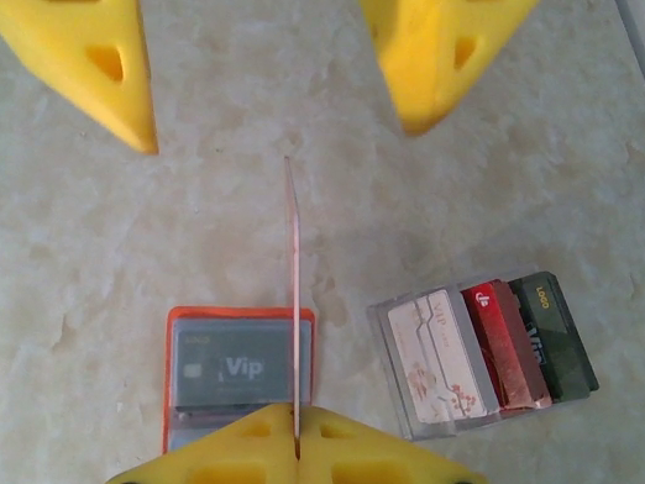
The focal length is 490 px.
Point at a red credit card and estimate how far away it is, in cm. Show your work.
Position in the image: (515, 373)
Edge pixels: (484, 282), (527, 407)
Size in the image = sqrt((527 - 484)**2 + (407 - 282)**2) = 132 px
Physical size ~ 8.8 cm
Depth = focal length * physical size / size in the image = 490 * 8.8 / 132 = 32.7 cm
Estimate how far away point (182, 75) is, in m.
0.419
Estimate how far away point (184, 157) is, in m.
0.394
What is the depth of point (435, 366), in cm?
35.1
